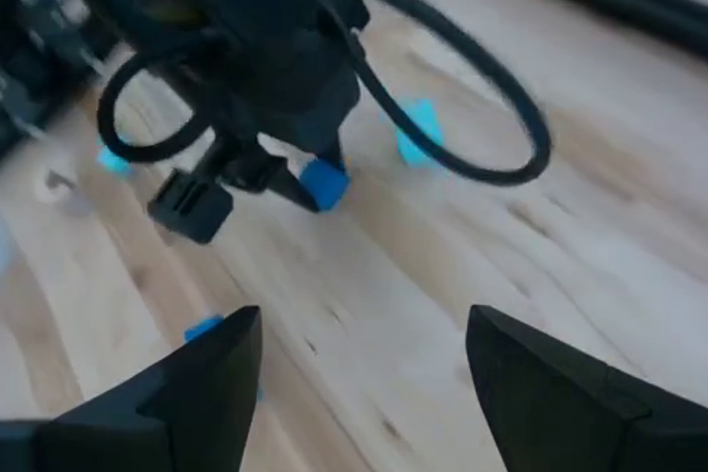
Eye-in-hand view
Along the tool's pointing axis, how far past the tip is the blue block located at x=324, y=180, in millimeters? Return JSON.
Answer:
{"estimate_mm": 232}
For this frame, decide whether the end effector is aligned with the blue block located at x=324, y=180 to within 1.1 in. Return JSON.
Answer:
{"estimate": true}
